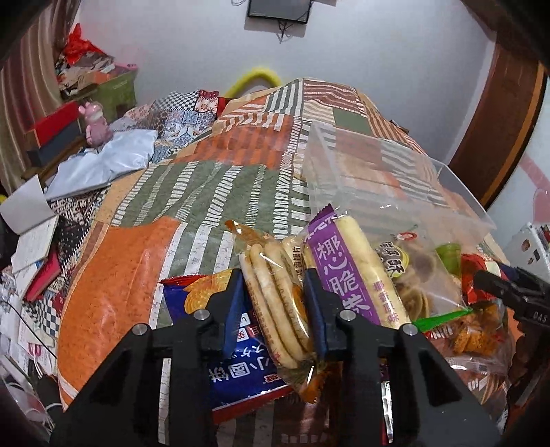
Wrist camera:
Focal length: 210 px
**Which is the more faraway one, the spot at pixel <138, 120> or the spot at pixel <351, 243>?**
the spot at pixel <138, 120>

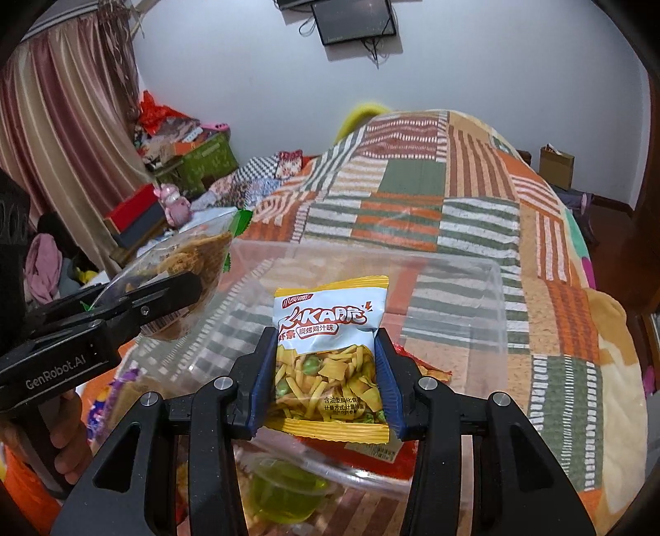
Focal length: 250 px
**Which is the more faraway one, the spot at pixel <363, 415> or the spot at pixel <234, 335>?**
the spot at pixel <234, 335>

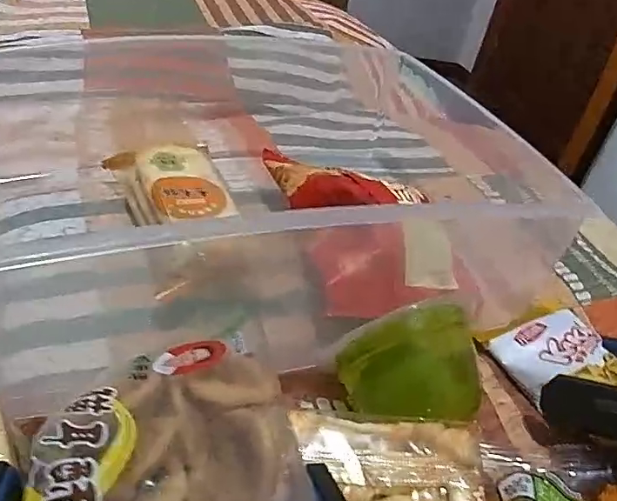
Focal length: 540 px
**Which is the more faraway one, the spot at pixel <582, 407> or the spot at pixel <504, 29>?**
the spot at pixel <504, 29>

